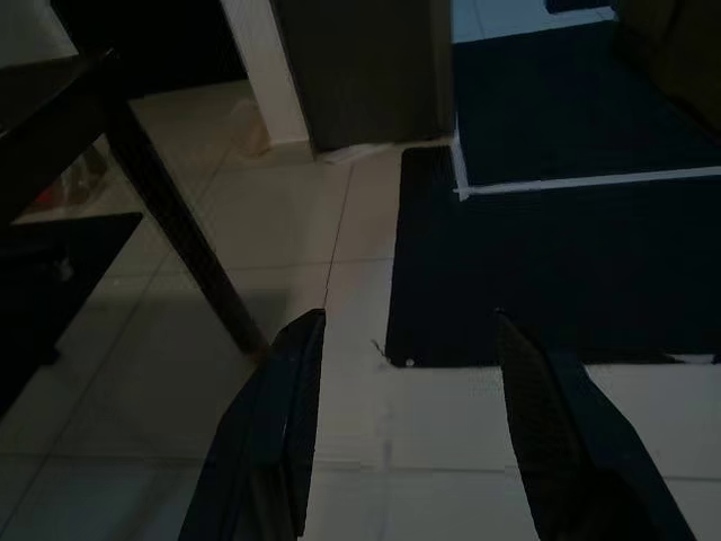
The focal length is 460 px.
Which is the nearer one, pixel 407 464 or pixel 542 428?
pixel 542 428

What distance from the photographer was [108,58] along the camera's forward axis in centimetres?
58.2

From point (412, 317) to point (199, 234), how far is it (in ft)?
1.623

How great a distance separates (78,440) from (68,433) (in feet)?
0.128

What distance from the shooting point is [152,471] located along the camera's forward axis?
89.9cm

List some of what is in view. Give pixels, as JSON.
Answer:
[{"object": "black mat", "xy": [541, 259]}]

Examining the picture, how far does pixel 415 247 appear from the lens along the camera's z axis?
1.204 m

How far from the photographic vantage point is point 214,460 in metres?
0.070

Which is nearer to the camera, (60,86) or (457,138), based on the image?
(60,86)

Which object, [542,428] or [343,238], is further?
[343,238]

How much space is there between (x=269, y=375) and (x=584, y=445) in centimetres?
5.3

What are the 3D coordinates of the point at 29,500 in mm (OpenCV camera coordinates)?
(-658, 470, 915)

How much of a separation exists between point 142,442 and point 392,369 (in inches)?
21.29

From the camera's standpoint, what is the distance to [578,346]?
35.57 inches

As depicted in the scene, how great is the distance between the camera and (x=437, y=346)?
969 mm

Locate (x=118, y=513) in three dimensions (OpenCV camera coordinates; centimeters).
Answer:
(-45.2, 46.5, 85.7)

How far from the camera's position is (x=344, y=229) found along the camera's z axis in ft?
4.342

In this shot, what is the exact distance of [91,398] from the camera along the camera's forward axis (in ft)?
3.489
